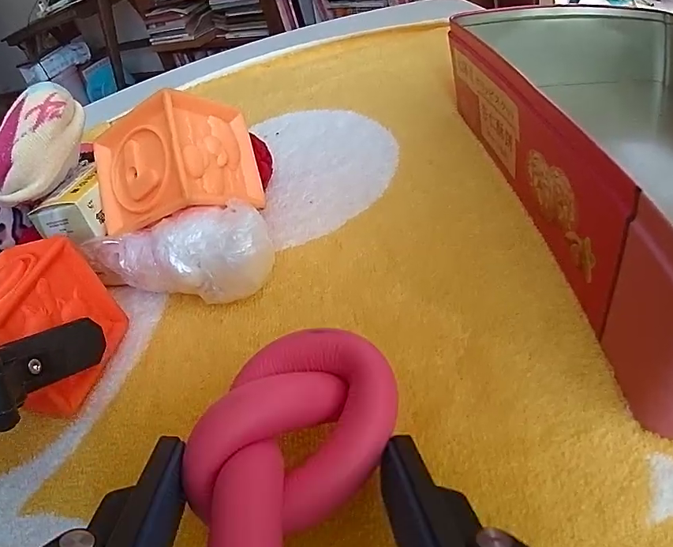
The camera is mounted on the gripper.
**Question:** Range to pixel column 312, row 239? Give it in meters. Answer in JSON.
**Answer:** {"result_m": 0.215}

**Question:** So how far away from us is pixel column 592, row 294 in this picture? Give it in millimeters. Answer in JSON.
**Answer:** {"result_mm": 148}

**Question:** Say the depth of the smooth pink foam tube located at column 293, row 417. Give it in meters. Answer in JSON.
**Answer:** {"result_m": 0.117}

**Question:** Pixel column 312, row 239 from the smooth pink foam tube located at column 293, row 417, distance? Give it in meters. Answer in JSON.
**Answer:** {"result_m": 0.110}

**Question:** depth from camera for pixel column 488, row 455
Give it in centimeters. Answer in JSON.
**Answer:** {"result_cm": 12.6}

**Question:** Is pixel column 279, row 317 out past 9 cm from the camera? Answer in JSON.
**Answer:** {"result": true}

